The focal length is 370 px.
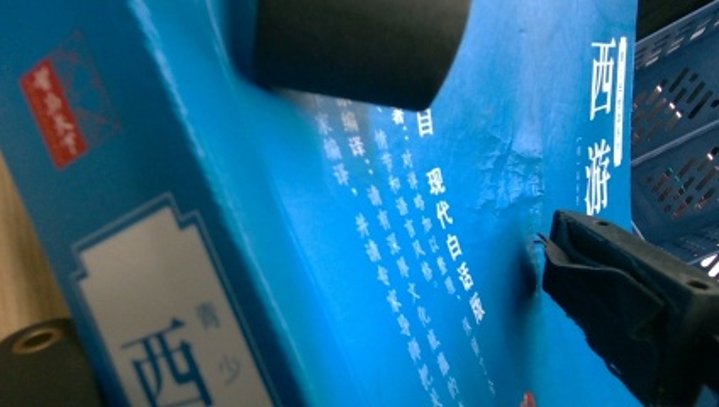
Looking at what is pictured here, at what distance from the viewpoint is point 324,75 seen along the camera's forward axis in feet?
0.14

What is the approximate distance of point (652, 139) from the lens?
38.4 centimetres

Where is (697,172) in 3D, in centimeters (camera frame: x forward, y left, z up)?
(36.4, -33.7, 3.1)

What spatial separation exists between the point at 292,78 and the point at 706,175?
472 mm

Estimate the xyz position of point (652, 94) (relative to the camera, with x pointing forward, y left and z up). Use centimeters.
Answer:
(38.3, -30.7, 11.4)

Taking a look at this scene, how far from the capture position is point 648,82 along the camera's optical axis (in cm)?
38.5

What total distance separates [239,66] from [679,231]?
474mm

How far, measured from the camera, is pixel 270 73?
4.4 centimetres

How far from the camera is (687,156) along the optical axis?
369 mm

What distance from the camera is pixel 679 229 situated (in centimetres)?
37.2

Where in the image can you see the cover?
(407, 255)

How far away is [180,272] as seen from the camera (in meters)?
0.05

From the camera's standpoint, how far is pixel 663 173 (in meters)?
0.38

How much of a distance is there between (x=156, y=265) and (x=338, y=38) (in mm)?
38
